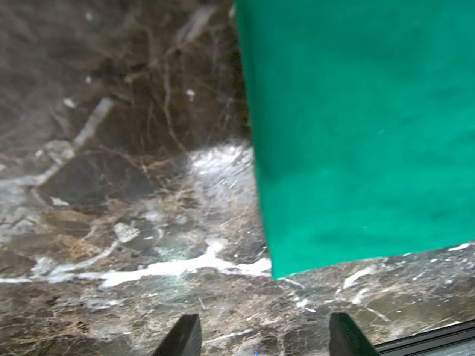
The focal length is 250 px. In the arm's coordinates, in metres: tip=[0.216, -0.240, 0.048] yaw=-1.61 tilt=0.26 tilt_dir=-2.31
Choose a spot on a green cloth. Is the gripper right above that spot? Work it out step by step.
Green cloth: at (437, 75)
Where the gripper would land: (248, 242)
Gap right in the image ≈ 0.065 m
Gap up in the image ≈ 0.074 m
Image right, in the arm's axes = (cos(yaw), sin(yaw)) = (cos(-1.61), sin(-1.61)) = (-0.039, -0.999)
Image up, in the arm's axes = (-sin(yaw), cos(yaw)) = (0.999, -0.039)
Move = gap right × image right + gap up × image up = 0.065 × (-0.039, -0.999) + 0.074 × (0.999, -0.039) = (0.071, -0.068) m
Goal = tip + move = (0.216, -0.240) + (0.071, -0.068) = (0.287, -0.308) m
Distance to move = √(0.071² + (-0.068)²) = 0.098 m
Lined up (within 0.02 m)? 0.098 ≥ 0.02, so no
